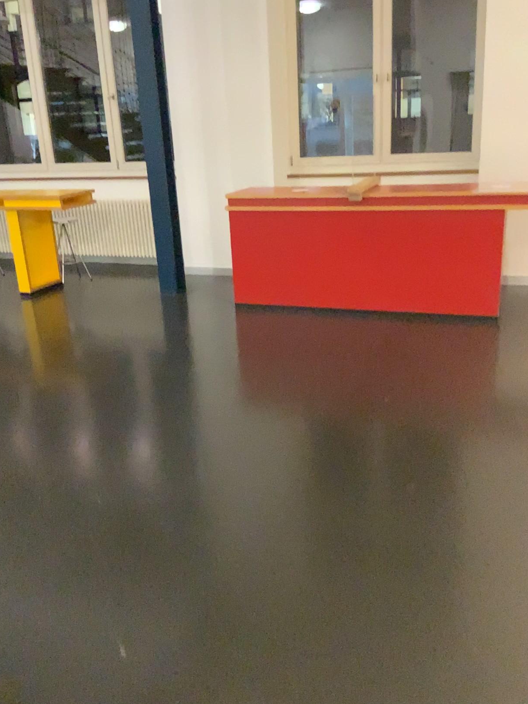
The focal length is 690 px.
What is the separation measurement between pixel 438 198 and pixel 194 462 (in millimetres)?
2699

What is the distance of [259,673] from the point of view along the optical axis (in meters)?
1.89

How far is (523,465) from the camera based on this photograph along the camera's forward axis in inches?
114

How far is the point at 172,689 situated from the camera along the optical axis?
185cm

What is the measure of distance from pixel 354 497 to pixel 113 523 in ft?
3.06

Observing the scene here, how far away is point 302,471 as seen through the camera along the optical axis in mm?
2933

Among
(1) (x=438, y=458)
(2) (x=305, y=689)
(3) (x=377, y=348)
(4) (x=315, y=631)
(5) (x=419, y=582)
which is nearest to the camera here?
(2) (x=305, y=689)

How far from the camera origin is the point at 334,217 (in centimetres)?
494

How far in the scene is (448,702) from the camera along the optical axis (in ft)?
5.78

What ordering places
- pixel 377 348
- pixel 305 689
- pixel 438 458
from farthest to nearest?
pixel 377 348 → pixel 438 458 → pixel 305 689

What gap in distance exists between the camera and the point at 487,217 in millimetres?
4620

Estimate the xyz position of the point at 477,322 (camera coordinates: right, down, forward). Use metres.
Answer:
(1.50, -0.21, 4.82)

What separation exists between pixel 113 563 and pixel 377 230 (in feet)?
10.7

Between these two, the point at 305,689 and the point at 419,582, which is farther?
the point at 419,582

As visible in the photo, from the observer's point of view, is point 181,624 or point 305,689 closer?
point 305,689

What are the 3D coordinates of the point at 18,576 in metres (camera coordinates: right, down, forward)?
(-0.83, 0.76, 2.36)

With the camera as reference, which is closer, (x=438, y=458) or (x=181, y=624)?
(x=181, y=624)

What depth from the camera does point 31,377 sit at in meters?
4.17

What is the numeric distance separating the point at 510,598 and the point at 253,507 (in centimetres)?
99

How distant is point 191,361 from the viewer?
14.1 feet

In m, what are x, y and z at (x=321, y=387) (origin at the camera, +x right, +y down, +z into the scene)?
(0.32, 0.19, 3.80)

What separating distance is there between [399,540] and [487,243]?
9.33 feet

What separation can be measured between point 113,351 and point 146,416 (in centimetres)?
108
